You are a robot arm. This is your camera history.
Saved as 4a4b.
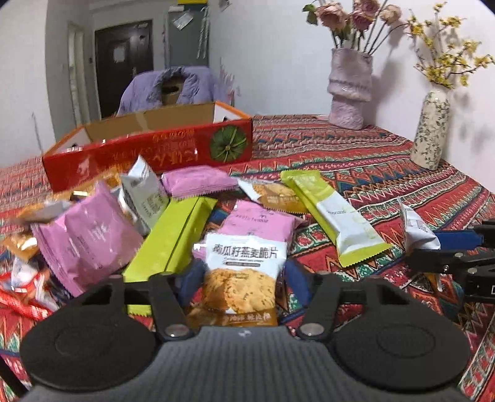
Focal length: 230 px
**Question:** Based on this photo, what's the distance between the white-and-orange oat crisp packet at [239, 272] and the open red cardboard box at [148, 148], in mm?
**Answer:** Roughly 226 millimetres.

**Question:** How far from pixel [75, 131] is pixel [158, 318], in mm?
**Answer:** Roughly 478 millimetres.

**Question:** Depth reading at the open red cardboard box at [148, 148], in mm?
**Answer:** Roughly 290 millimetres.

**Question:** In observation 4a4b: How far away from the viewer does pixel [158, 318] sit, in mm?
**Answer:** Roughly 65 millimetres.

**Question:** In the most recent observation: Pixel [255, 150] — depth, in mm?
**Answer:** Roughly 400 millimetres.

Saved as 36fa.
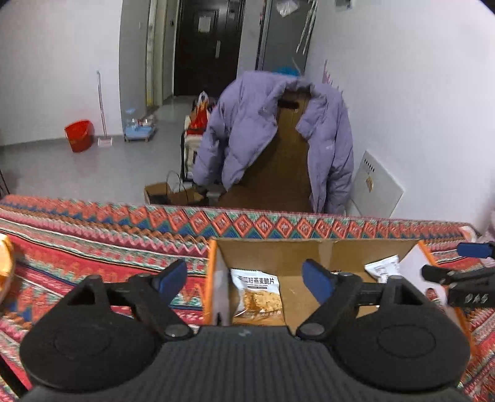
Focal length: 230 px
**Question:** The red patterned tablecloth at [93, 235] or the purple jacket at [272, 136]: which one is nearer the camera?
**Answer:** The red patterned tablecloth.

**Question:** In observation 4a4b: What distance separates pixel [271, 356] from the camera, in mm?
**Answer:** Roughly 49 millimetres.

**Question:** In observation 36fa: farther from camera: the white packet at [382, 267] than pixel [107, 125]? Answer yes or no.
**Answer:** No.

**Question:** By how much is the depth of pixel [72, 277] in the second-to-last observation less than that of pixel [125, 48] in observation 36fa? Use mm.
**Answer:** 1626 millimetres.

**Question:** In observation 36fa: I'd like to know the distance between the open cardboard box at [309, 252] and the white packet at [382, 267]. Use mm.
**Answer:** Roughly 128 millimetres.

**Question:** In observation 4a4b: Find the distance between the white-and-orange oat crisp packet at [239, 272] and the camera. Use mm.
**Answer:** Roughly 149 millimetres.

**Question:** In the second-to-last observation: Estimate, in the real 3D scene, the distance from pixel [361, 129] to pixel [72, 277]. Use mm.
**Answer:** Roughly 735 millimetres.

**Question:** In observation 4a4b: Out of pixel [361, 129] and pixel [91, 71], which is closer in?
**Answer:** Pixel [361, 129].

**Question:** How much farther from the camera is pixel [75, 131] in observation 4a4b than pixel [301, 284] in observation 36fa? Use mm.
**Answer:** 60 millimetres.

